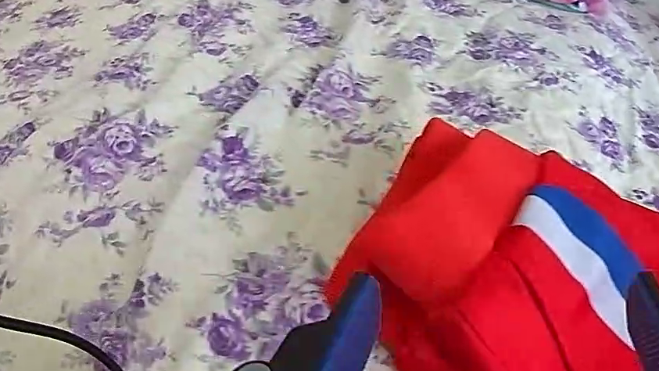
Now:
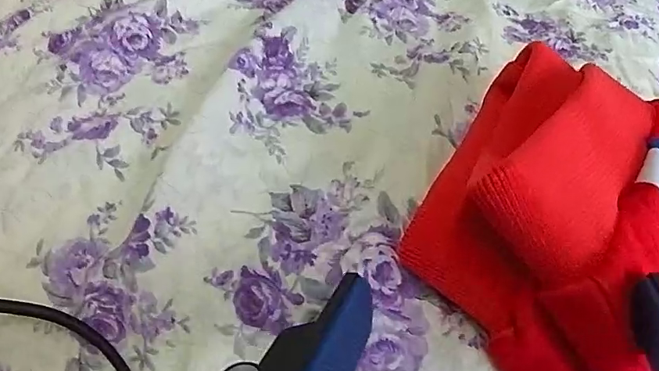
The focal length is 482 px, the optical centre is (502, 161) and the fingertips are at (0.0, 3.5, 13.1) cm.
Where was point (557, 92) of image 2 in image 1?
[441, 160]
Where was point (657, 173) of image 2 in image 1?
[531, 216]
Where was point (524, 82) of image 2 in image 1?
[418, 154]
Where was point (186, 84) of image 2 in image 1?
[165, 180]
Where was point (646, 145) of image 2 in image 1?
[525, 193]
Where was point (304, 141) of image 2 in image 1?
[257, 218]
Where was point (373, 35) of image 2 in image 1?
[312, 126]
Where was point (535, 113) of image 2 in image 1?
[420, 180]
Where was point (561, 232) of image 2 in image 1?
[431, 273]
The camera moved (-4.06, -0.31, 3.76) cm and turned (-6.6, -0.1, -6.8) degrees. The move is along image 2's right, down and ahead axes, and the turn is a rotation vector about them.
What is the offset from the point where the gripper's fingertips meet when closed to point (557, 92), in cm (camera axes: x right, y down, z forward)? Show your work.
In image 1: (441, 160)
Lens distortion: small
Corrected for the turn = (441, 160) rotated by (6.6, 0.1, 6.8) degrees = (445, 97)
Disparity in x = 445 - 557 = -112 px
Pixels from centre = 445 - 502 = -57 px
Depth = (focal length * move right - pixels from centre * move ahead) / disparity = (482 * (-4.06) - (-57) * 3.76) / (-112) = (-1956.92 - (-214.32)) / (-112) = -1742.6 / (-112) = 15.6 cm
Right of the camera = (x - centre x) * depth / focal length = (557 - 502) * 15.6 / 482 = 1.8 cm
Down from the camera = (y - centre y) * depth / focal length = (92 - 161) * 15.6 / 482 = -2.2 cm
Offset = (right, down, depth) - fingertips = (1.8, -2.2, 15.6) - (0.0, 3.5, 13.1) = (1.8, -5.7, 2.5) cm
Between the fingers? no
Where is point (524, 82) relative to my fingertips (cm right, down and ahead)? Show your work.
In image 1: (418, 154)
Lens distortion: small
Corrected for the turn = (418, 154) rotated by (6.6, 0.1, 6.8) degrees = (423, 88)
Disparity in x = 423 - 524 = -101 px
Pixels from centre = 423 - 502 = -79 px
Depth = (focal length * move right - pixels from centre * move ahead) / disparity = (482 * (-4.06) - (-79) * 3.76) / (-101) = (-1956.92 - (-297.04)) / (-101) = -1659.88 / (-101) = 16.4 cm
Right of the camera = (x - centre x) * depth / focal length = (524 - 502) * 16.4 / 482 = 0.7 cm
Down from the camera = (y - centre y) * depth / focal length = (82 - 161) * 16.4 / 482 = -2.7 cm
Offset = (right, down, depth) - fingertips = (0.7, -2.7, 16.4) - (0.0, 3.5, 13.1) = (0.7, -6.2, 3.3) cm
Between the fingers? no
